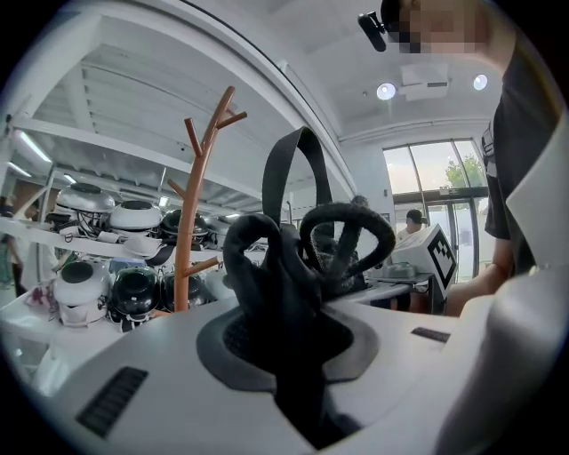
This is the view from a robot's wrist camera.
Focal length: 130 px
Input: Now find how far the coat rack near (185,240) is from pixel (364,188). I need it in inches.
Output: 180.1
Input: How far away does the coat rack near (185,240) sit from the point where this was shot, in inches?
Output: 10.4
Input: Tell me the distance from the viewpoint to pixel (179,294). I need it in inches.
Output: 9.5
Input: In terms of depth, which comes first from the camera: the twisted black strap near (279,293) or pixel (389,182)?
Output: twisted black strap near (279,293)
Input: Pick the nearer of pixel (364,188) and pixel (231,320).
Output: pixel (231,320)
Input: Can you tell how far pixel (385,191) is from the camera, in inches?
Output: 136.6
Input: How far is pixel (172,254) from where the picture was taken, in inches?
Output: 19.8
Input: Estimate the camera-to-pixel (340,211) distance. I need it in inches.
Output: 2.7
